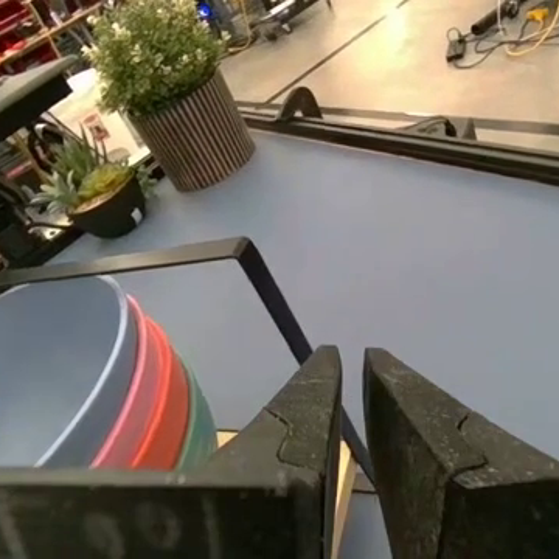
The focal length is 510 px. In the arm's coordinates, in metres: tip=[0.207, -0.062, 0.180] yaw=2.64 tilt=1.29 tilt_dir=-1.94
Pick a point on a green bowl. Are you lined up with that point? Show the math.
Green bowl: pixel (201, 432)
Going straight down, the gripper lands: below the image
Offset right in the image ≈ -0.091 m
Offset up in the image ≈ 0.054 m
Image right, in the arm's axes = (cos(yaw), sin(yaw)) = (cos(2.64), sin(2.64)) = (-0.877, 0.481)
Image up, in the arm's axes = (-sin(yaw), cos(yaw)) = (-0.481, -0.877)
Move = offset right * image right + offset up * image up = -0.091 * (-0.877, 0.481) + 0.054 * (-0.481, -0.877) = (0.054, -0.091) m
Target = tip + move = (0.207, -0.062) + (0.054, -0.091) = (0.261, -0.153) m
Distance to move = sqrt(0.054^2 + (-0.091)^2) = 0.106 m
Lined up (within 0.02 m)? 0.106 >= 0.02, so no
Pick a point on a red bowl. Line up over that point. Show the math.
Red bowl: pixel (156, 457)
Going straight down, the gripper lands: below the image
Offset right in the image ≈ -0.092 m
Offset up in the image ≈ 0.030 m
Image right, in the arm's axes = (cos(yaw), sin(yaw)) = (cos(2.64), sin(2.64)) = (-0.877, 0.481)
Image up, in the arm's axes = (-sin(yaw), cos(yaw)) = (-0.481, -0.877)
Move = offset right * image right + offset up * image up = -0.092 * (-0.877, 0.481) + 0.030 * (-0.481, -0.877) = (0.066, -0.071) m
Target = tip + move = (0.207, -0.062) + (0.066, -0.071) = (0.273, -0.133) m
Distance to move = sqrt(0.066^2 + (-0.071)^2) = 0.097 m
Lined up already (within 0.02 m)? 0.097 >= 0.02, so no
